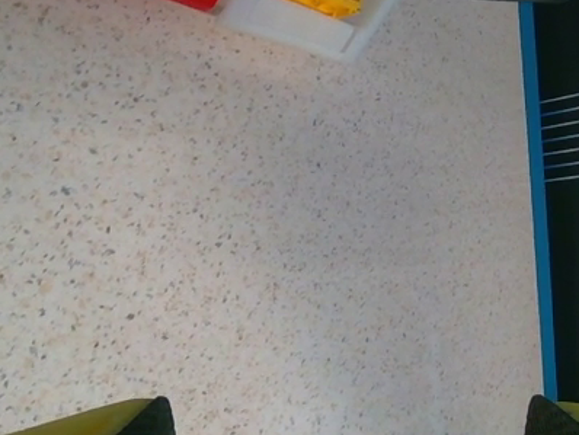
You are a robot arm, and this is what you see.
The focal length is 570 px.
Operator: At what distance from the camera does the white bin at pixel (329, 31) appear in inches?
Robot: 15.2 inches
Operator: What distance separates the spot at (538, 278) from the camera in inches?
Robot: 27.4 inches
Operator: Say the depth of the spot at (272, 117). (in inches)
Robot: 15.8 inches
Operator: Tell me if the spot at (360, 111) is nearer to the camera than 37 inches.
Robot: yes
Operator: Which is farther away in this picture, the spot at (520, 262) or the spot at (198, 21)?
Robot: the spot at (520, 262)
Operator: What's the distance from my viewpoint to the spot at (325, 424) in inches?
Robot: 16.0 inches
